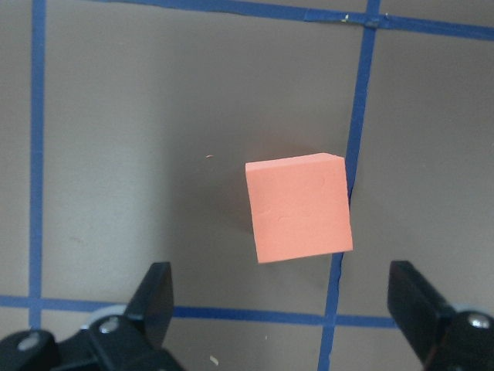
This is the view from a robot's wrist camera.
Q1. how far forward along the gripper's axis is the orange block relative to the finger tips
A1. around 8.1 cm

Q2. How far left/right must the TCP travel to sit in line with the orange block?
A2. right 1.6 cm

